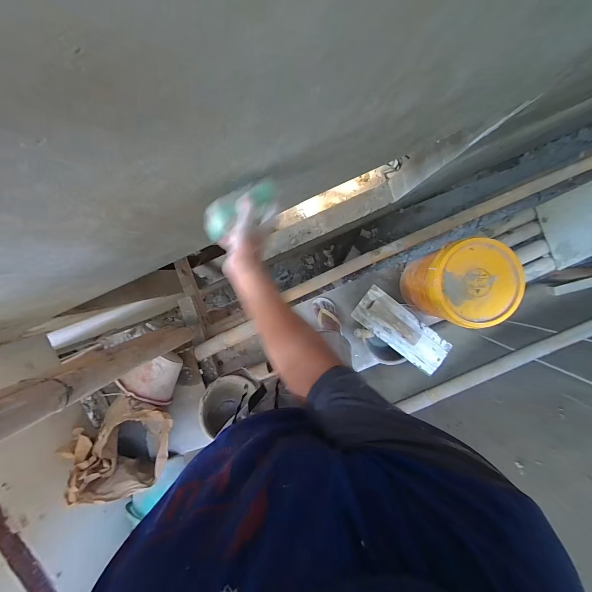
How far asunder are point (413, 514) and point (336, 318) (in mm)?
1050

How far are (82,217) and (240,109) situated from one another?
0.262 metres

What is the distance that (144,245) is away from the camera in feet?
2.079

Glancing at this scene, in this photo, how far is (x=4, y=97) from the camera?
199 millimetres

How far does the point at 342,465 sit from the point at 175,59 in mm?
361

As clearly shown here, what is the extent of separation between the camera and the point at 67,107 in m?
0.227

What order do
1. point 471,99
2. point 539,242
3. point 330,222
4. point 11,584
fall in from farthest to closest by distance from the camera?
point 330,222 > point 539,242 > point 11,584 > point 471,99

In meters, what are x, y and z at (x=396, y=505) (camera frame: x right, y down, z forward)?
(0.071, 0.147, 0.202)

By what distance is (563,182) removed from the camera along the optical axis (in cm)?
122.2

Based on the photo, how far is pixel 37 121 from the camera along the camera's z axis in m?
0.227

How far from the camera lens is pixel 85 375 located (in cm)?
63.2

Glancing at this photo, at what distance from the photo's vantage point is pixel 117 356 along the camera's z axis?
770 mm

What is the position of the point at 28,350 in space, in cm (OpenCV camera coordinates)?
(-95.1, 19.3, 102.2)

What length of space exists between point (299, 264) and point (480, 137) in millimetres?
2000

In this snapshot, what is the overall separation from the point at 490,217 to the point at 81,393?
157.1 centimetres

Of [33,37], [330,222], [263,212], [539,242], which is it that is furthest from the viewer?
[330,222]

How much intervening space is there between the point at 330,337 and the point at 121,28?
76.6 cm

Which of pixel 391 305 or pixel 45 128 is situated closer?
pixel 45 128

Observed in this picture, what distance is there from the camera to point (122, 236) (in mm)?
536

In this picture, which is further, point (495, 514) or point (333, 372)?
point (333, 372)

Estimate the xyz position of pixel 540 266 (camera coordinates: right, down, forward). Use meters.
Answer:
(1.083, -0.131, 1.275)

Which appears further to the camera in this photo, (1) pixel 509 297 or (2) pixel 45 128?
(1) pixel 509 297

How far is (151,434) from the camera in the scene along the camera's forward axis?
109.9 centimetres
